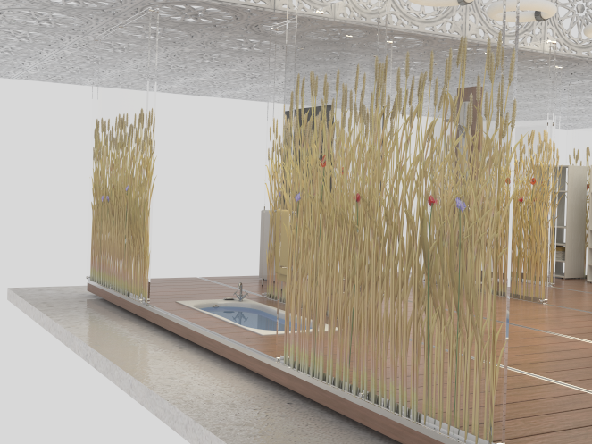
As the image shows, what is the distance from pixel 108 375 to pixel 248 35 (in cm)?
480

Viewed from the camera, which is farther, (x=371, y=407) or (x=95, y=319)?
(x=95, y=319)

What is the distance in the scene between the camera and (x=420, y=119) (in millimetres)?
3610

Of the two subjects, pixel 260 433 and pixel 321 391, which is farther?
pixel 321 391

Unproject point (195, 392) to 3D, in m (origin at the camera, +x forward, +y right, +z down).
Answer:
(4.69, -0.59, 1.00)

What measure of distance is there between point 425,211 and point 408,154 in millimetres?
293

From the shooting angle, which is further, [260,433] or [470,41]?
[260,433]

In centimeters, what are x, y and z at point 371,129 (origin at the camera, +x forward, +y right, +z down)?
(394, 37, -46)

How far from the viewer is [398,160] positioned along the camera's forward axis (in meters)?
3.75

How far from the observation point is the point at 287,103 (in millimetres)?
4681

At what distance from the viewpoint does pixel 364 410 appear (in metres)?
4.01

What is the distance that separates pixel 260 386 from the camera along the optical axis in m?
4.89

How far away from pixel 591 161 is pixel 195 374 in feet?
23.6

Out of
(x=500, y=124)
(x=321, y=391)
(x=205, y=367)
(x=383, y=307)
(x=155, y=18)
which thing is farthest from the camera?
(x=155, y=18)

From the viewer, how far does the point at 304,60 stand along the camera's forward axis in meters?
4.51

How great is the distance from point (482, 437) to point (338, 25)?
2.20m

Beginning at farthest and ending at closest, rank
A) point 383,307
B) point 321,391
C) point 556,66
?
point 556,66 → point 321,391 → point 383,307

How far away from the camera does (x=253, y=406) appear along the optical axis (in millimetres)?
4448

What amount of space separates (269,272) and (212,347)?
6.46 feet

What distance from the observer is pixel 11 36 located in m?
9.43

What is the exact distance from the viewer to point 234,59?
1069cm

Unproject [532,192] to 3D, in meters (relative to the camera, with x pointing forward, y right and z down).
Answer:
(8.00, 2.37, -0.30)

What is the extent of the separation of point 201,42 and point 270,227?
10.2 ft
